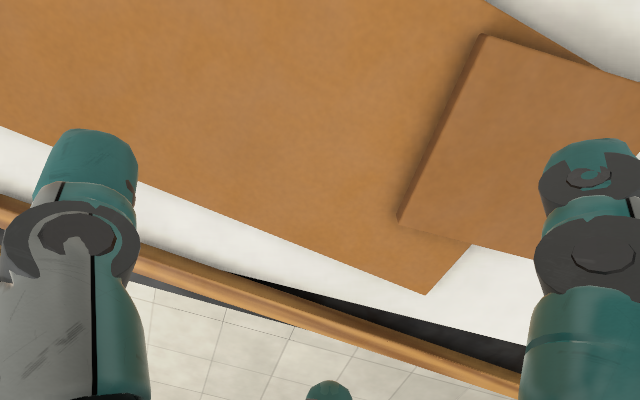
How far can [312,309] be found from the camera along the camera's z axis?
1.154ft

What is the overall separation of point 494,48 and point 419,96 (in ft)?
0.166

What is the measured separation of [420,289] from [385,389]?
162.9 centimetres

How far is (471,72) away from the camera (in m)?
0.210

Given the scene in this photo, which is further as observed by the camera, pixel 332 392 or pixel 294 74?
pixel 294 74

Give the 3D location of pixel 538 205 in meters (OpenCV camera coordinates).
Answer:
(0.160, 0.004, 0.254)

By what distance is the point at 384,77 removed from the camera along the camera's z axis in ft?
0.752

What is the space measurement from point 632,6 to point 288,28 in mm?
212

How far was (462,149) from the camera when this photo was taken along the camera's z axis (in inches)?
9.25

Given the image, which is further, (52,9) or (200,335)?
(200,335)

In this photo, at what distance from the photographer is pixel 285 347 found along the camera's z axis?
1576mm

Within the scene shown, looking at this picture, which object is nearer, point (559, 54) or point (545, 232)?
point (545, 232)

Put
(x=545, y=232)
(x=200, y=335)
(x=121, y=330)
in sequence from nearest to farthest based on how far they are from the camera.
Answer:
(x=121, y=330), (x=545, y=232), (x=200, y=335)

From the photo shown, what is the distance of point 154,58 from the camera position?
0.759ft

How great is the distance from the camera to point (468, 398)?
1.698 meters

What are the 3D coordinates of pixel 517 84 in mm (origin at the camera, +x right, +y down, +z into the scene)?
(121, -71, 212)

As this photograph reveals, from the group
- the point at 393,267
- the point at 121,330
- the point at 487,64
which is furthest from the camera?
the point at 393,267

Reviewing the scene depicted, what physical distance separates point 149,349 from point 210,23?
5.911 feet

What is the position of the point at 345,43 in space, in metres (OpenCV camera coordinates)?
(0.016, -0.099, 0.220)

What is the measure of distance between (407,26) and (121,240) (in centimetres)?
20.5

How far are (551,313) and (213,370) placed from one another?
6.279ft

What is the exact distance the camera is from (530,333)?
66 mm

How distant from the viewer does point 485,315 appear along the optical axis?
14.04 inches
